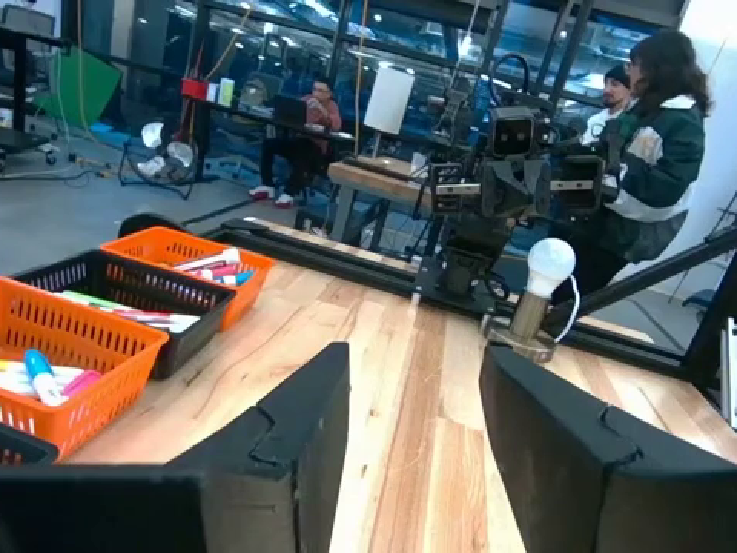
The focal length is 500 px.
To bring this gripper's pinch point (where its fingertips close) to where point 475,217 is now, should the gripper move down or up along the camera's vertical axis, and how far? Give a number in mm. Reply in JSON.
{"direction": "up", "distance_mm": 101}

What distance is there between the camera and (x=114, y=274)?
491 mm

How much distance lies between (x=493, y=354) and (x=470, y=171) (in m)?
0.501

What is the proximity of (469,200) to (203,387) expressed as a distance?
344 mm

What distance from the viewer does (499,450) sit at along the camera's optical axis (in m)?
0.093

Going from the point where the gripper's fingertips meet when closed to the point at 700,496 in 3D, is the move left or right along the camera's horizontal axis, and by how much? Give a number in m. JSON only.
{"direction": "right", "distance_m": 0.020}

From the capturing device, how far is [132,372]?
0.343 m

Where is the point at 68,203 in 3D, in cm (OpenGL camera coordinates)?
(-198.7, 48.2, -329.1)

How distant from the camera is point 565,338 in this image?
0.723 meters

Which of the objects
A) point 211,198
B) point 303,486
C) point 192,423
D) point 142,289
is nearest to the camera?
point 303,486

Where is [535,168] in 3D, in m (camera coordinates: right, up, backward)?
(0.184, 0.119, -0.547)

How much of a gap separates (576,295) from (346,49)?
3422 millimetres

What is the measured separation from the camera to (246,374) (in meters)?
0.450

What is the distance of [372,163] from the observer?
7.061 feet

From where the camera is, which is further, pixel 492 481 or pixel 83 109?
pixel 83 109

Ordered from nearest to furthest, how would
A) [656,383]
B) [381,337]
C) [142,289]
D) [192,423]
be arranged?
[192,423] → [142,289] → [381,337] → [656,383]

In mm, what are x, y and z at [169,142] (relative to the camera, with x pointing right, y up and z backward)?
(-1615, 1091, -4051)

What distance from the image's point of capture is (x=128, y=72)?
13.449ft

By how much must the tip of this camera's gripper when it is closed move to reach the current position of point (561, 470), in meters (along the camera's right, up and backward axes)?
(0.017, -0.008, 0.039)

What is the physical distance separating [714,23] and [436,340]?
14.968 feet

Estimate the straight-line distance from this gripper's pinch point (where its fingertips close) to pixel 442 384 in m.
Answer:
0.431

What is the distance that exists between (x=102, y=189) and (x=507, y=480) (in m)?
4.274

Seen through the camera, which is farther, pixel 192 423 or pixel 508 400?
pixel 192 423

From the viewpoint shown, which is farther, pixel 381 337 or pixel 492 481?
pixel 381 337

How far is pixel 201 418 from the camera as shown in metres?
0.379

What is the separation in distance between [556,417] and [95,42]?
4.993m

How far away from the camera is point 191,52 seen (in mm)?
3844
